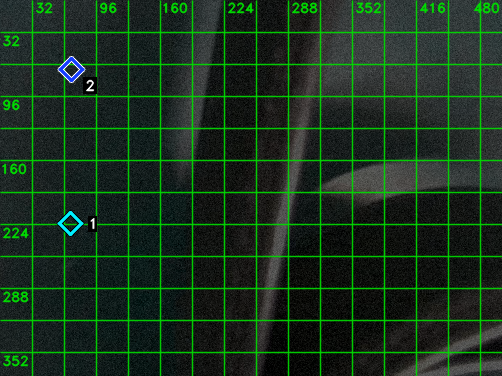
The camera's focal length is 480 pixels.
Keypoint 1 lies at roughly 0.08 metres from the camera.
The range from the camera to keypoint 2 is 0.08 metres.
